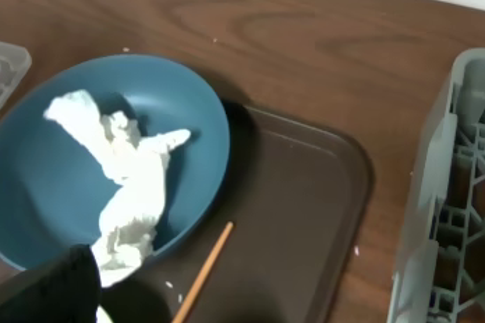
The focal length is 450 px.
Along the tool axis, the tissue at (130,155) sits beyond the tool tip by 0.26m.
Aligning the TCP with the tissue at (130,155) requires a shift to the left.
